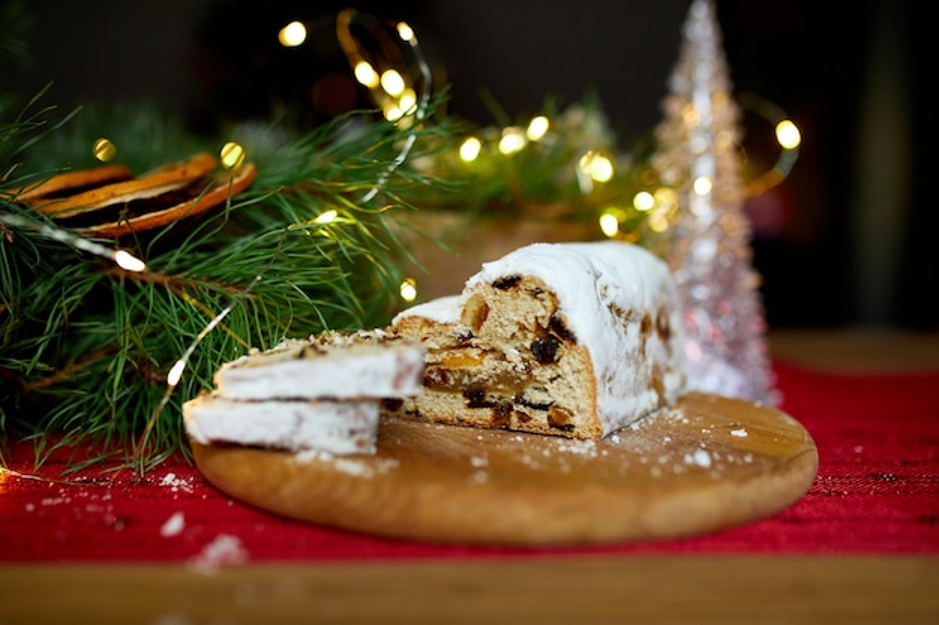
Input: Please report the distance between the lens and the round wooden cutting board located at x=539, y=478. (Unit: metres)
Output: Depth: 0.551 m.
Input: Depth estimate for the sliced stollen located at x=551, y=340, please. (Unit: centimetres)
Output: It's roughly 64.6 cm from the lens.
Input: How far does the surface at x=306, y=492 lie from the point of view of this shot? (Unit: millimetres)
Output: Close to 541 mm.
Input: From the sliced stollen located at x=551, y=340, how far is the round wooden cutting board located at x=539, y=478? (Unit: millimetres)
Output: It comes to 110 mm.
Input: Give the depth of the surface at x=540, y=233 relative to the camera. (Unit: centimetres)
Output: It's 81.7 cm away.
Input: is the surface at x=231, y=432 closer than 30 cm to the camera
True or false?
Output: False
